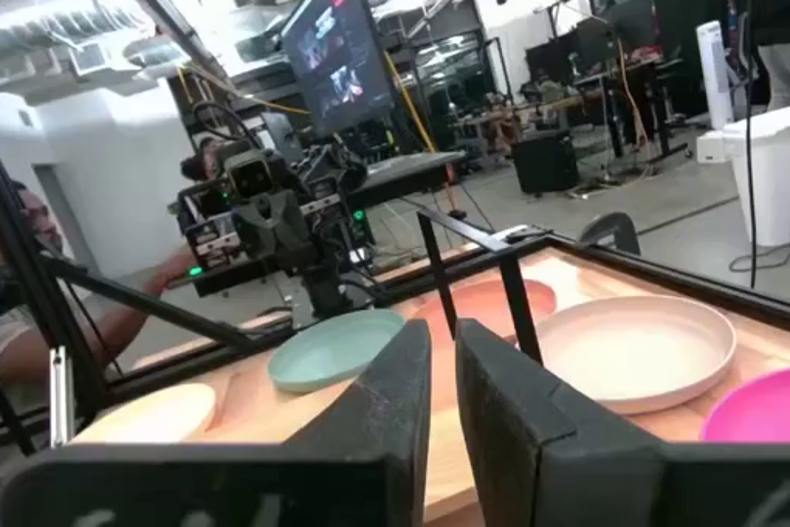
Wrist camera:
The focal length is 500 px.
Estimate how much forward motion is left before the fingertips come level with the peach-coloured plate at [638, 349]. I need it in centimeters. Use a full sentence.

Measured along the approach axis, the fingertips are short of the peach-coloured plate at [638, 349] by 29.5 centimeters.

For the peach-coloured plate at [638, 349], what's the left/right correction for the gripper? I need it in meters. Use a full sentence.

The lateral move that lines the hand up with the peach-coloured plate at [638, 349] is 0.204 meters right.

